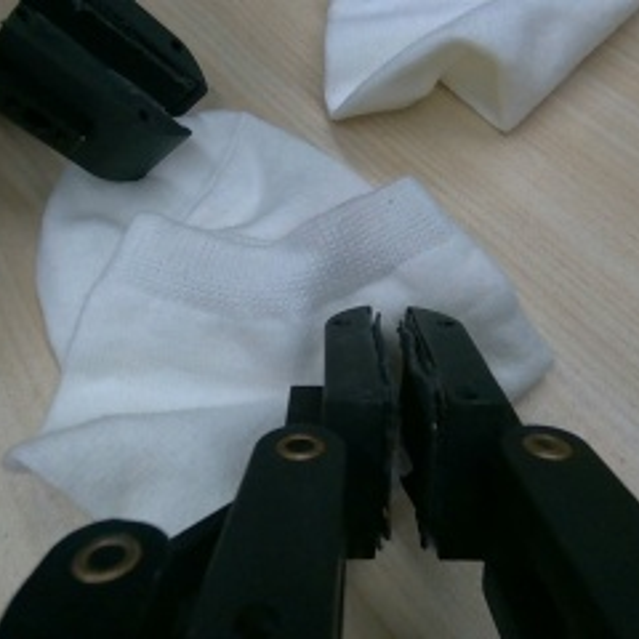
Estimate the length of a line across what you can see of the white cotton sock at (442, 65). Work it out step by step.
Actual size ~ 6.3 cm
Edge pixels: (326, 65), (576, 65)
Size in the image = 576 - 326 = 250 px
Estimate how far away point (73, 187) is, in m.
0.141
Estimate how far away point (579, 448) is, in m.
0.067
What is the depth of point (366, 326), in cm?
8.9
